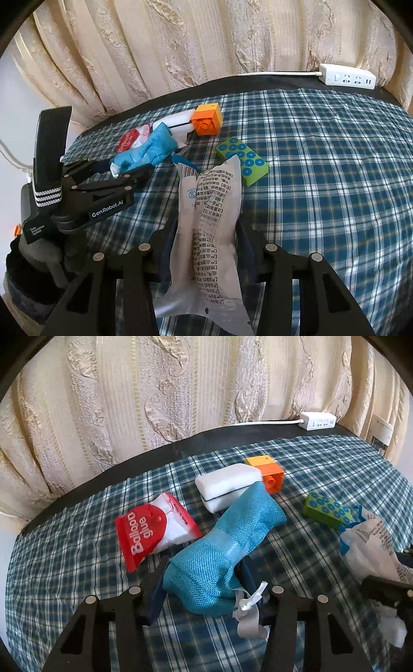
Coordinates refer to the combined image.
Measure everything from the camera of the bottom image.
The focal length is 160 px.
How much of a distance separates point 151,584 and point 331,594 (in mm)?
146

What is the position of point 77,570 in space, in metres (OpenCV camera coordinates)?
(-0.161, 0.066, 0.140)

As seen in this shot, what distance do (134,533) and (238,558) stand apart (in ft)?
0.321

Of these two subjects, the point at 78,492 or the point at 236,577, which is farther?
the point at 78,492

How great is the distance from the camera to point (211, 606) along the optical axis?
0.283 feet

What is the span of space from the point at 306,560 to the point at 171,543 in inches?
4.97

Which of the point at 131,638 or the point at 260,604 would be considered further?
the point at 260,604

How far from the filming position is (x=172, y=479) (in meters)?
0.216

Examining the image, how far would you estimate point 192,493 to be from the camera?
192mm

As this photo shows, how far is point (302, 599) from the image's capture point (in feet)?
0.224

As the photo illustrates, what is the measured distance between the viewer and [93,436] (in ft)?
0.638

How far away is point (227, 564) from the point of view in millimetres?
95

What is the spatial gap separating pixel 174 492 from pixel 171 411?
0.163 meters

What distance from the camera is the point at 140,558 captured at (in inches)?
5.10

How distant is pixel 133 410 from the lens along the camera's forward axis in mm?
205

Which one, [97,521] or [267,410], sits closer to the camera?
[97,521]

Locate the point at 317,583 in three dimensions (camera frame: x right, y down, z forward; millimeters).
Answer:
(97, 58, 106)
